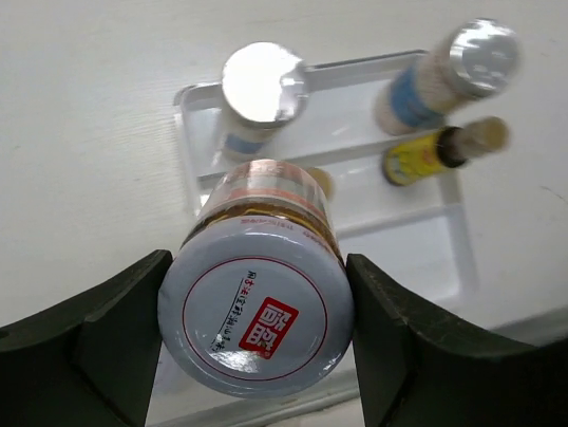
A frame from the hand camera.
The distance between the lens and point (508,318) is 0.479 m.
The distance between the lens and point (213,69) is 0.430 m.
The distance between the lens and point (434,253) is 0.461 m.
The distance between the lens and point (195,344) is 0.126 m.
